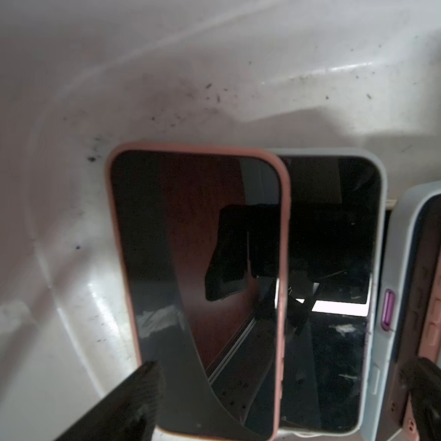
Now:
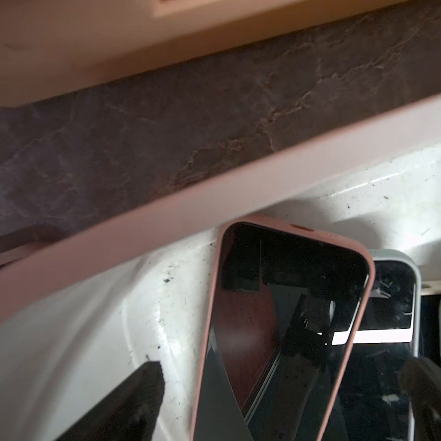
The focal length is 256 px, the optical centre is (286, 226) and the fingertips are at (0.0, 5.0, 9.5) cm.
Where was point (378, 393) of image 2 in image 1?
[332, 323]
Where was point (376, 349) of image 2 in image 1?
[333, 269]
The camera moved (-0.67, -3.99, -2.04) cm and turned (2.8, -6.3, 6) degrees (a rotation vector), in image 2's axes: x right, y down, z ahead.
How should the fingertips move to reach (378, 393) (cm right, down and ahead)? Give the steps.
Same point in image 1: (332, 323)
Lens distortion: small, but non-square pixels can throw off triangulation
Depth by eye ≈ 14.0 cm
Right of the camera ≈ 5.0 cm
Down from the camera ≈ 8.6 cm
From the fingertips = (right, down, depth) − fingertips = (5.0, 8.6, 14.0) − (0.0, 5.0, 9.5) = (5.0, 3.6, 4.5) cm
Would the fingertips close on that exact spot? no
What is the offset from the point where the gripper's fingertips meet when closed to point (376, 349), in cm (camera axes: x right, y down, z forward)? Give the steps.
Same point in image 1: (333, 269)
Lens distortion: small
Without the rotation = (333, 269) rotated by (-2.8, 6.3, -6) degrees = (368, 276)
Shift in y = 276 − 349 = -73 px
Pixels from centre = 276 − 226 = 50 px
Depth = (focal length × move down − pixels from centre × move ahead) ÷ shift = (256 × (-3.99) − 50 × (-2.04)) ÷ (-73) = (-1021.44 − (-102)) ÷ (-73) = -919.44 ÷ (-73) = 12.6 cm
Right of the camera ≈ 4.5 cm
Down from the camera ≈ 5.7 cm
From the fingertips = (right, down, depth) − fingertips = (4.5, 5.7, 12.6) − (0.0, 5.0, 9.5) = (4.5, 0.7, 3.1) cm
Would the fingertips close on that exact spot? no
